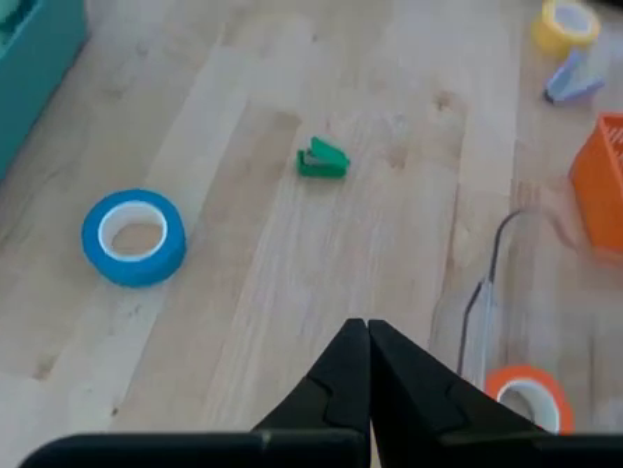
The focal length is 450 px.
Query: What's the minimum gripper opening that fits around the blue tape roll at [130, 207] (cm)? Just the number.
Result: 6.2
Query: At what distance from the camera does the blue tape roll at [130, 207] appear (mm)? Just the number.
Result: 301
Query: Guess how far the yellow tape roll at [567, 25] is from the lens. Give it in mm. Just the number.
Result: 449
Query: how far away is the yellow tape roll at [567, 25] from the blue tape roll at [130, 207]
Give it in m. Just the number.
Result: 0.449
